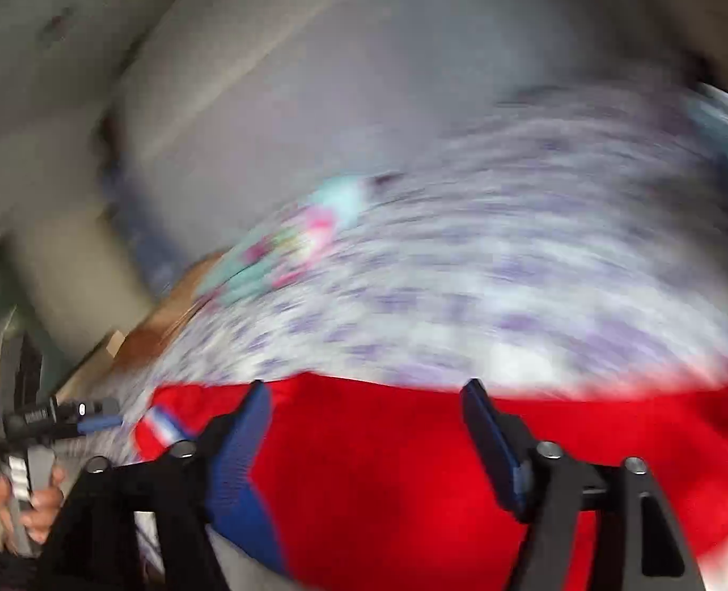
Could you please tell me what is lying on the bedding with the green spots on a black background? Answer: The bedding actually has purplish spots on a whitish background.
The surface at (238,558) or the surface at (618,246), farther from camera? Answer: the surface at (618,246)
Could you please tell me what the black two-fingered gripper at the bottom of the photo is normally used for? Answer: It is normally used for grasping and moving objects.
Depth reading at the spot located at (392,495)? Answer: 17.9 centimetres
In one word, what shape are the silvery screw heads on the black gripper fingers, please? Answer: Round
Which object, the surface at (118,142) or the surface at (231,566), has more distance to the camera? Answer: the surface at (118,142)
